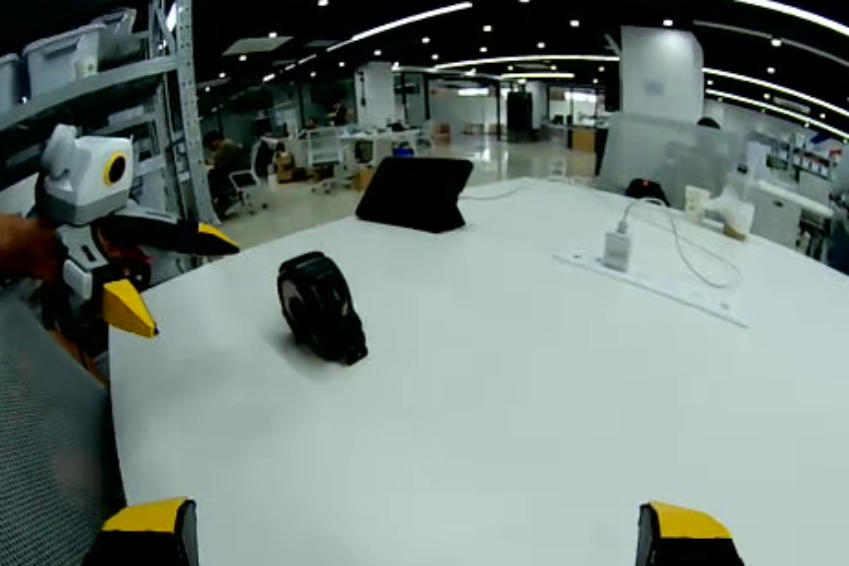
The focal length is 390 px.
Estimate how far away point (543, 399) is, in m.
0.29
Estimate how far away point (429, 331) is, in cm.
38.2
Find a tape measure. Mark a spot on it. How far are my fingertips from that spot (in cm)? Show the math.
Where the fingertips would meet: at (429, 493), depth ≈ 12.5 cm
Tape measure: at (324, 304), depth ≈ 32.7 cm
Forward = object depth - fingertip depth = 32.7 - 12.5 = 20.2 cm
Right of the fingertips ≈ -8.4 cm
Down from the fingertips ≈ -7.2 cm
Total distance = sqrt(forward^2 + right^2 + down^2) = sqrt(20.2^2 + (-8.4)^2 + (-7.2)^2) = 23.0 cm
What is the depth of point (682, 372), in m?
0.29
